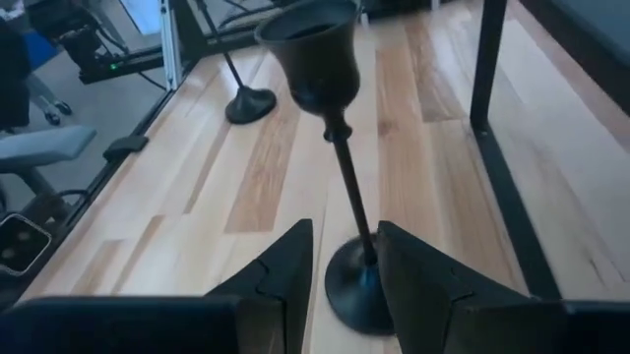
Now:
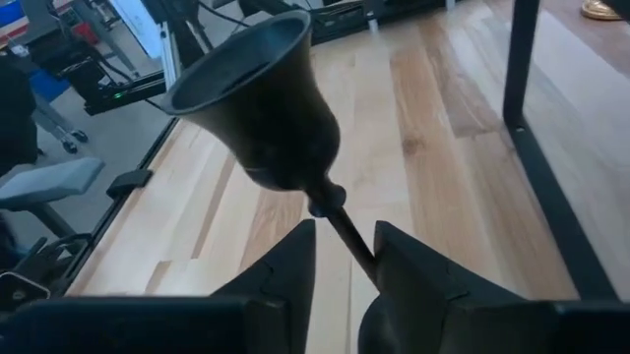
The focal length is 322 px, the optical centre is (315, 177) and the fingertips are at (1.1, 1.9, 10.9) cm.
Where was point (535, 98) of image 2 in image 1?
[495, 95]
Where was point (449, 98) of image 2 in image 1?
[423, 89]
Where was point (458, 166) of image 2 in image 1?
[423, 147]
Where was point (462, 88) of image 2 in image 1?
[435, 80]
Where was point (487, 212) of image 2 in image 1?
[442, 186]
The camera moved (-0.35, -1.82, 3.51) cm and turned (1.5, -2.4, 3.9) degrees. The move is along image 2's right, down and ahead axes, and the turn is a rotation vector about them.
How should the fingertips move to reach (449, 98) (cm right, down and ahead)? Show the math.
Match in image 1: (423, 89)
Lens distortion: small
Without the rotation = (423, 89) rotated by (-1.5, 2.4, -3.9) degrees = (431, 89)
Shift in x = 431 − 449 = -18 px
Pixels from centre = 431 − 315 = 116 px
Depth = (focal length × move right − pixels from centre × move ahead) / shift = (322 × (-0.35) − 116 × 3.51) / (-18) = (-112.7 − 407.16) / (-18) = -519.86 / (-18) = 28.9 cm
Right of the camera = (x − centre x) × depth / focal length = (449 − 315) × 28.9 / 322 = 12.0 cm
Down from the camera = (y − centre y) × depth / focal length = (98 − 177) × 28.9 / 322 = -7.1 cm
From the fingertips = (right, down, depth) − fingertips = (12.0, -7.1, 28.9) − (1.1, 1.9, 10.9) = (10.9, -9.0, 18.0) cm
Would closing now pinch that exact spot? no
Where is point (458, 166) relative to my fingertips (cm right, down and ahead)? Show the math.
Match in image 1: (423, 147)
Lens distortion: small
Without the rotation = (423, 147) rotated by (-1.5, 2.4, -3.9) degrees = (436, 147)
Shift in x = 436 − 458 = -22 px
Pixels from centre = 436 − 315 = 121 px
Depth = (focal length × move right − pixels from centre × move ahead) / shift = (322 × (-0.35) − 121 × 3.51) / (-22) = (-112.7 − 424.71) / (-22) = -537.41 / (-22) = 24.4 cm
Right of the camera = (x − centre x) × depth / focal length = (458 − 315) × 24.4 / 322 = 10.8 cm
Down from the camera = (y − centre y) × depth / focal length = (166 − 177) × 24.4 / 322 = -0.8 cm
From the fingertips = (right, down, depth) − fingertips = (10.8, -0.8, 24.4) − (1.1, 1.9, 10.9) = (9.7, -2.7, 13.5) cm
Would closing now pinch that exact spot? no
